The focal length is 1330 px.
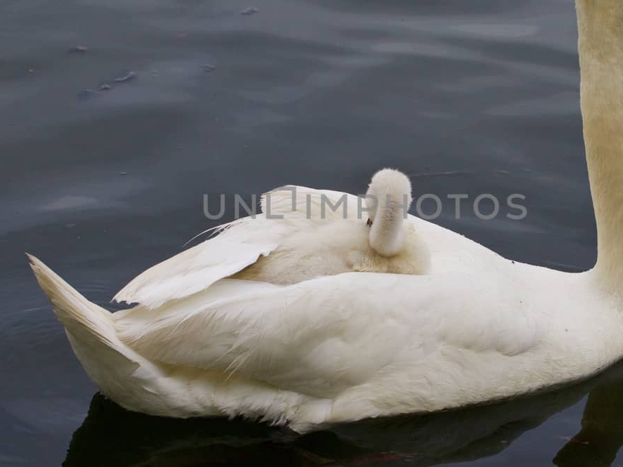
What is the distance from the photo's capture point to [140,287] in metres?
5.94

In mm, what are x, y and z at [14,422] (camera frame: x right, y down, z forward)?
(-1316, 837, 5989)

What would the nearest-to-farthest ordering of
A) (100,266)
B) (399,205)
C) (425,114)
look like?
(399,205)
(100,266)
(425,114)

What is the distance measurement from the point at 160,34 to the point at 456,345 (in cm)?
410

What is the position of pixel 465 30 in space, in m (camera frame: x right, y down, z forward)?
(1.07, -1.41, 9.21)

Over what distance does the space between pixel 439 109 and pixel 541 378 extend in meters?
2.71

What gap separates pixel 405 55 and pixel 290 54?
775 mm

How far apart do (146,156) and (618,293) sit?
2.97 m

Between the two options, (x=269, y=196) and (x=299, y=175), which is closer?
(x=269, y=196)

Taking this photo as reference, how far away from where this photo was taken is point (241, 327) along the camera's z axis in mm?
5643

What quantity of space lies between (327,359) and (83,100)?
3401 millimetres

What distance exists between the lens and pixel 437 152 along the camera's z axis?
8.06 metres

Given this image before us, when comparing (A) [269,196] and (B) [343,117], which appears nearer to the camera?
(A) [269,196]

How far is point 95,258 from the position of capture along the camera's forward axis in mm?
7112

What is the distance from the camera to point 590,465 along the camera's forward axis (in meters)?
5.83

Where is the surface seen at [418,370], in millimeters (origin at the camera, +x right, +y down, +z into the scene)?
(469, 601, 5857)

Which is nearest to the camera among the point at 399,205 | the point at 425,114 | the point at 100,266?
the point at 399,205

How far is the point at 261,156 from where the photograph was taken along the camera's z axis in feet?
26.0

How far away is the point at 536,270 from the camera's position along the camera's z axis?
648 centimetres

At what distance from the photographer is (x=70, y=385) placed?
6.28 m

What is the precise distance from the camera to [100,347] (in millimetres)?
5577

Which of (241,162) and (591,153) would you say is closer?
(591,153)

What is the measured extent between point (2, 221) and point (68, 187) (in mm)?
453
